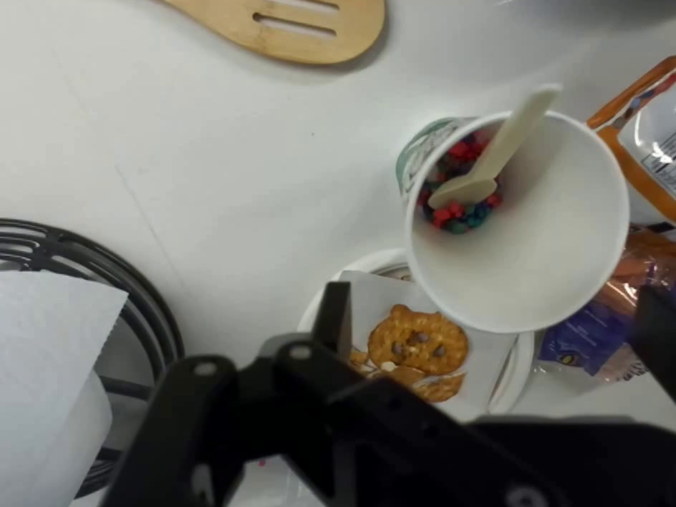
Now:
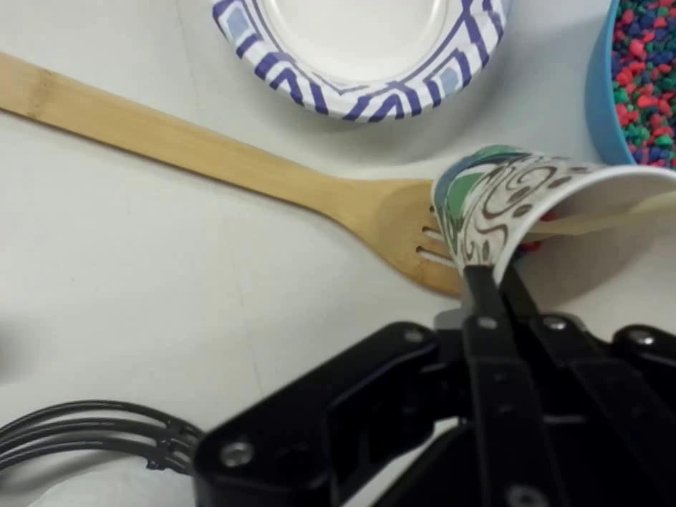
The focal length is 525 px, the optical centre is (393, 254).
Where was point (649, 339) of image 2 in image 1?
on the gripper
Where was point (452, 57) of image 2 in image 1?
out of view
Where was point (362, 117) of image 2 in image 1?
out of view
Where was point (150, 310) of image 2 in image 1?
out of view
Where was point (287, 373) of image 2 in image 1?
[154, 172]
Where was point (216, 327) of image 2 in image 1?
[66, 134]
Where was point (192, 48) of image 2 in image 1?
out of view
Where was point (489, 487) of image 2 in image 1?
on the gripper
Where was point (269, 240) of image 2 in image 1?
[88, 30]
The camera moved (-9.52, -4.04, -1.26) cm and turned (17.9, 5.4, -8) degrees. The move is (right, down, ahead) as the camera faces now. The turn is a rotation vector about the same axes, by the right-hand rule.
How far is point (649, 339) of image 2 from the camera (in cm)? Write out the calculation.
Same point in image 1: it moves with the camera, so can't triangulate
Depth ~ 11.8 cm
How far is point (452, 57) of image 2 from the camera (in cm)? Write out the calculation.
Same point in image 1: out of view, so can't triangulate
Depth ~ 26.1 cm
